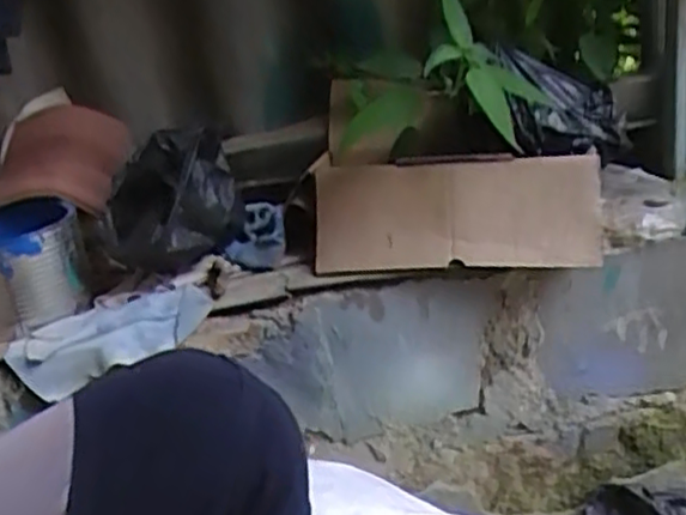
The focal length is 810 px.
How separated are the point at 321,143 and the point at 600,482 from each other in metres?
0.572

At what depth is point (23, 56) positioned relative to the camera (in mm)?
1159

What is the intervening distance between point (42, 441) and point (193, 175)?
0.578m

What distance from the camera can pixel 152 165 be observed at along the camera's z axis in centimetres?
93.0

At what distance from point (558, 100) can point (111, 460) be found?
2.515ft

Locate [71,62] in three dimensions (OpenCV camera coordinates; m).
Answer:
(-0.394, -0.283, 1.189)

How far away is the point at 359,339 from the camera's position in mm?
932

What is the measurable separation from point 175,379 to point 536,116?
0.659 m

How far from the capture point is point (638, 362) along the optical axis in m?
1.009

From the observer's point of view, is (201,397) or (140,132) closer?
(201,397)

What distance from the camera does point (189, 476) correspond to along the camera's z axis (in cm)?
39.1

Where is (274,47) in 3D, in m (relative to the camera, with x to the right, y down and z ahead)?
(-0.096, -0.297, 1.143)

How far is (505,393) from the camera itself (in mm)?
990

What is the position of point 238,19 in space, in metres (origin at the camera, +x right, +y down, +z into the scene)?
(-0.147, -0.336, 1.147)

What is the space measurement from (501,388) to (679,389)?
0.240m

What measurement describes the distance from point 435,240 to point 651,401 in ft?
1.217

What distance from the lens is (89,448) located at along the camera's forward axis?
40.7 cm

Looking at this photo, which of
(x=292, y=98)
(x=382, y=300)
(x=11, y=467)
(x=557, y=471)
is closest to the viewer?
(x=11, y=467)

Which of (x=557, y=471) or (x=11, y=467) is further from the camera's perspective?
(x=557, y=471)

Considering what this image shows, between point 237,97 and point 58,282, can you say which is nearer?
point 58,282

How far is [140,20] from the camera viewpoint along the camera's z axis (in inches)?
45.78

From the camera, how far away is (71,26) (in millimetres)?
1168

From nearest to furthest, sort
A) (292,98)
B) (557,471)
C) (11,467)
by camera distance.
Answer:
1. (11,467)
2. (557,471)
3. (292,98)
